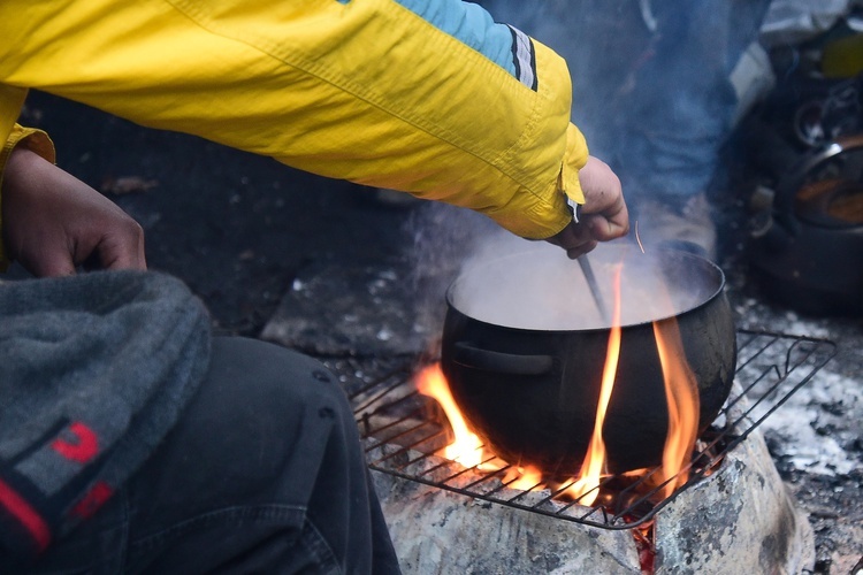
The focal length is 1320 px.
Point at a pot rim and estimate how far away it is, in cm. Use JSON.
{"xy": [602, 328], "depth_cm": 111.6}
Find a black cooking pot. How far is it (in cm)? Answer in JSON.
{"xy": [564, 352], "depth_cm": 112.3}
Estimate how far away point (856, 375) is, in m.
1.650
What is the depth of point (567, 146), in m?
1.022
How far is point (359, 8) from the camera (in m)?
0.873
